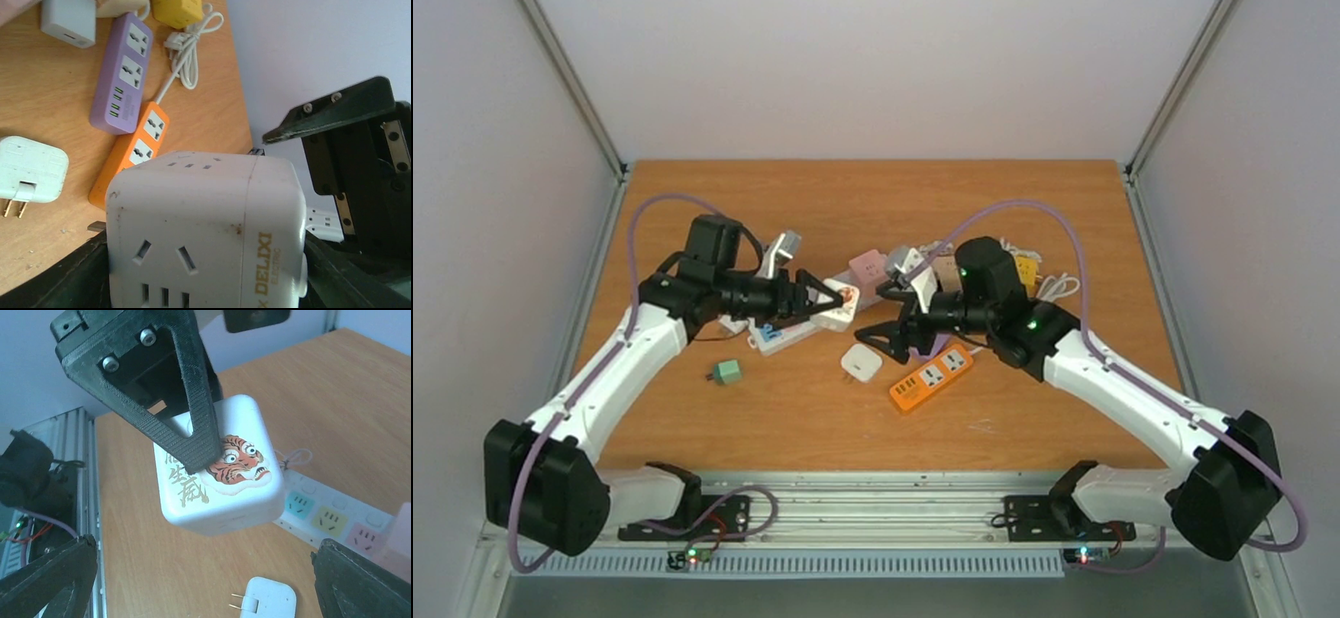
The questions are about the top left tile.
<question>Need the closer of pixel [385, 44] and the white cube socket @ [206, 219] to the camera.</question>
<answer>The white cube socket @ [206, 219].</answer>
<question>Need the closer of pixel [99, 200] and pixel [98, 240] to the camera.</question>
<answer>Pixel [98, 240].</answer>
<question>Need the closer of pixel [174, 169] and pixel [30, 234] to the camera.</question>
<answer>Pixel [174, 169].</answer>
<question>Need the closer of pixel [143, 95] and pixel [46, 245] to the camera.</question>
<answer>Pixel [46, 245].</answer>
